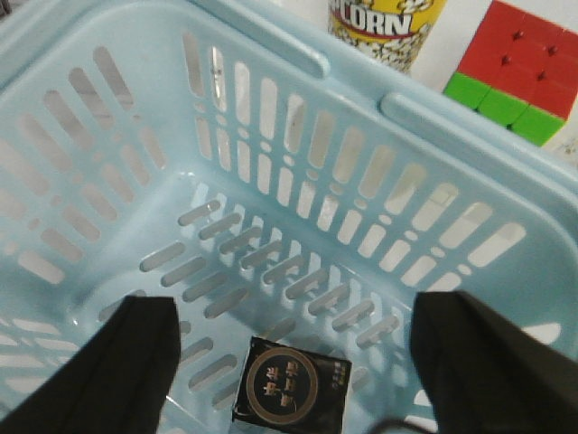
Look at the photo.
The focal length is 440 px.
Input: I'm trying to figure out how much farther back the spot at (103, 106) is than the spot at (398, 136). Any idea?
Output: About 5.5 cm further away.
Input: The spot at (24, 319) is how far from the camera?
Output: It's about 27.6 cm away.
Input: What's the as-the-crow-flies distance from the spot at (276, 117) to the spot at (24, 319)?
Output: roughly 19.8 cm
Input: Estimate how far from the lens the spot at (173, 197) is.
Output: That's 38.1 cm.
Input: What distance separates the spot at (211, 51) from the camera?
Output: Close to 25.8 cm.
Input: Kindly provide the distance between the spot at (398, 136) and the spot at (211, 51).
Output: approx 11.9 cm
Input: distance from camera to the spot at (276, 117)?
Output: It's about 27.1 cm away.
Input: Range to the spot at (435, 231)?
Output: Roughly 26.7 cm from the viewpoint.
